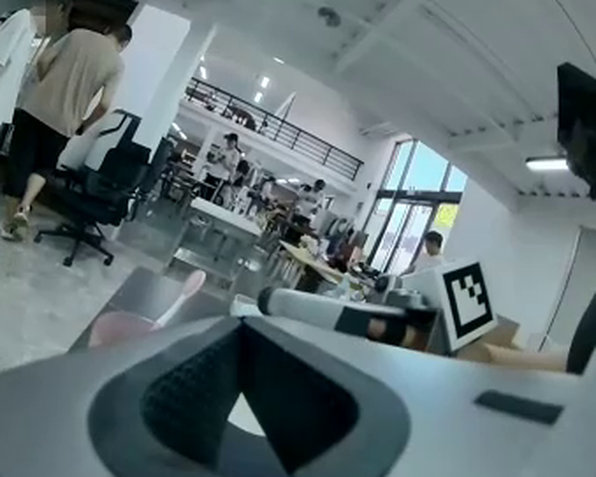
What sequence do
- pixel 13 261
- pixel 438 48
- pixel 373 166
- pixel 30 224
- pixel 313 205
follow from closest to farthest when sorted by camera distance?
pixel 13 261, pixel 30 224, pixel 438 48, pixel 313 205, pixel 373 166

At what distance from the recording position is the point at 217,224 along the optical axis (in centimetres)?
236.9

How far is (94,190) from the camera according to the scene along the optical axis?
1691mm

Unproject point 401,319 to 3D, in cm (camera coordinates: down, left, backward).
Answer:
(6.4, -8.1, -20.9)

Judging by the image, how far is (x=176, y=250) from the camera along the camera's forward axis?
2449 mm

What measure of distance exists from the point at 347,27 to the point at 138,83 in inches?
91.63

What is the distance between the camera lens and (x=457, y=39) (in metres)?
1.727

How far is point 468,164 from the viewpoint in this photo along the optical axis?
11.237 feet

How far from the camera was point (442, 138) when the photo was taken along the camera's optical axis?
10.592ft

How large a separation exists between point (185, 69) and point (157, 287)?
8.366ft

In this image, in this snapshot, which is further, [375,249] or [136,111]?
[375,249]

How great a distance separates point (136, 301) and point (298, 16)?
284.3cm

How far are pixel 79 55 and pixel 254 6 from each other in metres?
1.876

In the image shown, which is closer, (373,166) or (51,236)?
(51,236)

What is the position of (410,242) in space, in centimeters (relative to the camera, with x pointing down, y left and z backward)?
(12.8, -267.3, -635.5)

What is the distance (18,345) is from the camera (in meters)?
0.758

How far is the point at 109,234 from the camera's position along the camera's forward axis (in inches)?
84.76

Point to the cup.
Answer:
[138, 314]
